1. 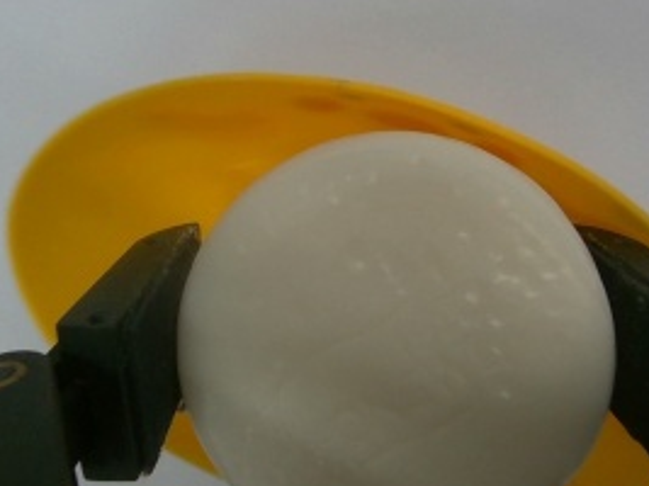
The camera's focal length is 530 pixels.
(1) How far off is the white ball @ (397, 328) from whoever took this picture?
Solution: around 7.2 cm
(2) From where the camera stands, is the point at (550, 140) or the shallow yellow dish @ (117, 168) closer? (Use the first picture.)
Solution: the shallow yellow dish @ (117, 168)
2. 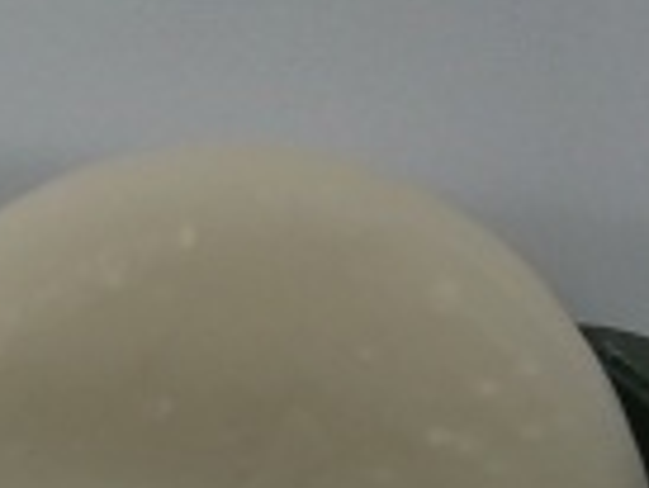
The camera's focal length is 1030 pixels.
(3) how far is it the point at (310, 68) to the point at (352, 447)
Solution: around 4.4 cm
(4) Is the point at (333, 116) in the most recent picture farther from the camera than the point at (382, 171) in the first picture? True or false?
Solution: true
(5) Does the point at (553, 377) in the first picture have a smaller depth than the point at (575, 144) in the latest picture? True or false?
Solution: true
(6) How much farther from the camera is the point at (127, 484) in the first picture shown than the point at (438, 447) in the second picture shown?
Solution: 9.5 cm
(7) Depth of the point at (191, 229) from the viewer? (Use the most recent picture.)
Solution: around 7.3 cm
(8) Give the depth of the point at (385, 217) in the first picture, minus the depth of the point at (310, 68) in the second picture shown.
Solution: -3.0 cm
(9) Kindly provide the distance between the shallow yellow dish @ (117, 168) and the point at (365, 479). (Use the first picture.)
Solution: around 7.5 cm
